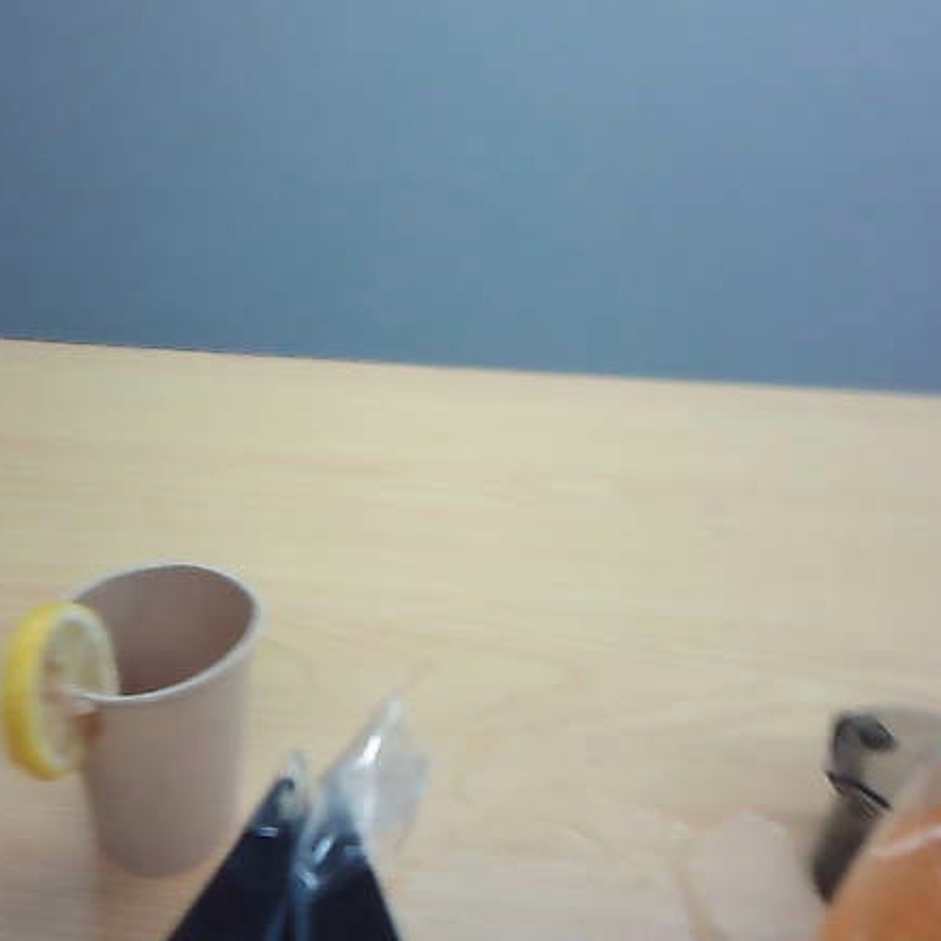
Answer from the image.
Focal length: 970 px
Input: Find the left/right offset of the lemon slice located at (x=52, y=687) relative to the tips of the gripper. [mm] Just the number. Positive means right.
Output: -98
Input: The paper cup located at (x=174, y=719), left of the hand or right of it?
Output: left
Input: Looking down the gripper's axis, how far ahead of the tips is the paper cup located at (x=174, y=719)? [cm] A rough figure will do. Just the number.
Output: 17
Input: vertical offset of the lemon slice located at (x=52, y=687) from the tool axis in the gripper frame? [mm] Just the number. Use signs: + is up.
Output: -134
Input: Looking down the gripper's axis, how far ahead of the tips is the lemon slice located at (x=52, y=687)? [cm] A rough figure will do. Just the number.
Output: 16
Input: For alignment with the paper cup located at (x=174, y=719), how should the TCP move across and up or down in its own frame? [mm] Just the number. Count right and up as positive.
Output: -65, -157
